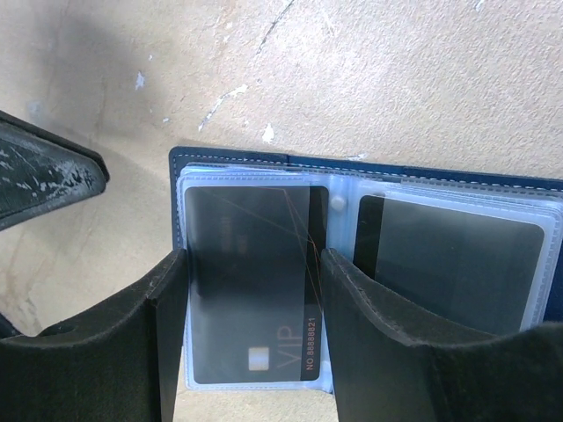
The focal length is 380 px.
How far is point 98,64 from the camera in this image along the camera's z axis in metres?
0.18

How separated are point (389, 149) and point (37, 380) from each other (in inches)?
4.79

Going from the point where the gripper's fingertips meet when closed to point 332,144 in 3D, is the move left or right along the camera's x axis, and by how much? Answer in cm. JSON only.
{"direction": "right", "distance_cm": 2.9}

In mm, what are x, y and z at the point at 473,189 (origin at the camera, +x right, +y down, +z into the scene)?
(61, -7, 125)

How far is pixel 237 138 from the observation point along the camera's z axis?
0.528 feet

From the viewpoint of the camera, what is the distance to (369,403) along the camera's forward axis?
8.5cm

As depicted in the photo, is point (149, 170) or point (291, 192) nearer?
point (291, 192)

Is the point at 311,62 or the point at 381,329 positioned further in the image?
the point at 311,62

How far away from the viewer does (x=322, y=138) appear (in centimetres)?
14.6

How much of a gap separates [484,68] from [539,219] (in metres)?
0.05

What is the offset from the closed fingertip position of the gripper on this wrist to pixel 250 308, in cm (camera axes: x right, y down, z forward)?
(-0.2, 2.1, 0.2)

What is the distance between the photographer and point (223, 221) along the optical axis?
0.14 m

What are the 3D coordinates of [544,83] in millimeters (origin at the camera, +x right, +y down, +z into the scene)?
(76, -37, 115)

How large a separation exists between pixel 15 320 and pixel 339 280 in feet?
0.95

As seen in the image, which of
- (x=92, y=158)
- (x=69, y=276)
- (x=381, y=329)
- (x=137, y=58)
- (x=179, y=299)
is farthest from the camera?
(x=69, y=276)

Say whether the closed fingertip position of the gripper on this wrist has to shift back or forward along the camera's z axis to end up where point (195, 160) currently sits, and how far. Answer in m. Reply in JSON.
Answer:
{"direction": "forward", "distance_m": 0.022}

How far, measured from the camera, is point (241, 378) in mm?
159

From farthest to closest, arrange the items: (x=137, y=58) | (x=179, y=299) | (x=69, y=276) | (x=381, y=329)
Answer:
(x=69, y=276)
(x=137, y=58)
(x=179, y=299)
(x=381, y=329)

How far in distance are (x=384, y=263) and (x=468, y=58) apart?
2.77 inches

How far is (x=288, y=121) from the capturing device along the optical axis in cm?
15.0

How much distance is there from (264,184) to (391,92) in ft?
0.18

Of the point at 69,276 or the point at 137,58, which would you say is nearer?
the point at 137,58

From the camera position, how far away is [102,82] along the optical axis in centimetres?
18.5

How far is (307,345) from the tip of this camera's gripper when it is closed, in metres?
0.04

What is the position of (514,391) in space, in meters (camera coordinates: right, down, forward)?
(0.026, 0.020, 0.043)

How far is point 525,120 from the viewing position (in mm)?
119

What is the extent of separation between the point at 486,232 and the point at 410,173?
1.24 inches
